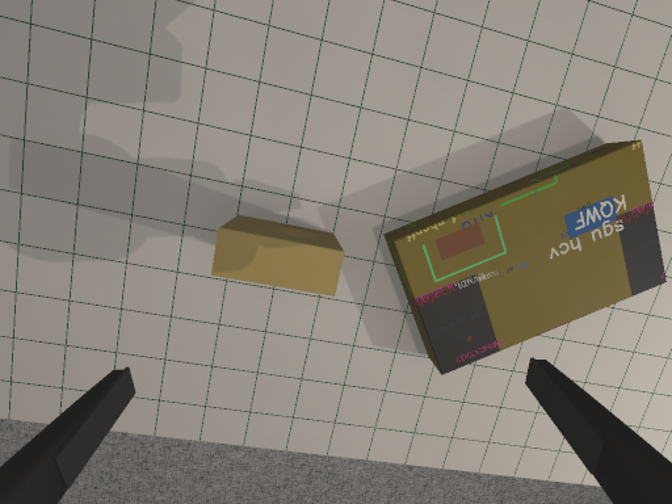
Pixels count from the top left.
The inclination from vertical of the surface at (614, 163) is 90°.
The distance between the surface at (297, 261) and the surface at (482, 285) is 13.7 centimetres.
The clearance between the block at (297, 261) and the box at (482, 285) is 3.7 centimetres.
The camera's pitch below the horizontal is 77°.
